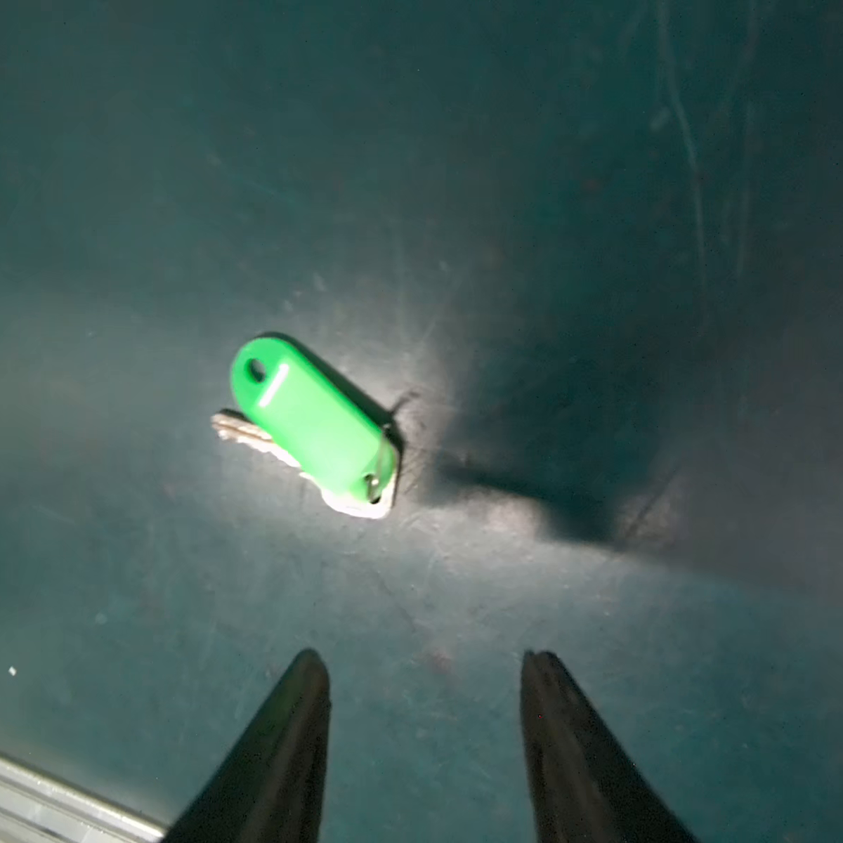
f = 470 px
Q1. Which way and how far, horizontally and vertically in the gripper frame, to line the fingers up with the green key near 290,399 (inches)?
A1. 1.3 in to the left, 1.4 in up

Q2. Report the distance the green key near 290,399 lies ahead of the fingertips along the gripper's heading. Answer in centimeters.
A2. approximately 4.5 cm

